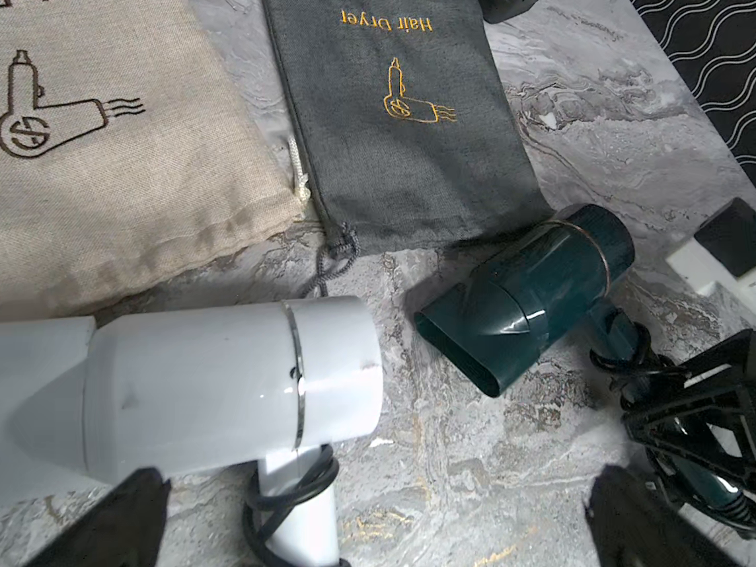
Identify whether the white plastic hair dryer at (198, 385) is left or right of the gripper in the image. I'm going with left.
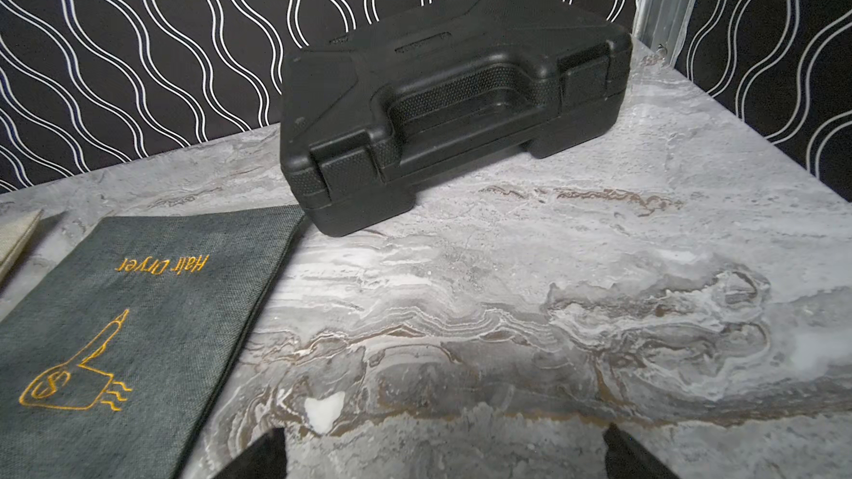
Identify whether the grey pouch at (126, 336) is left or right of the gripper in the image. I'm going with left.
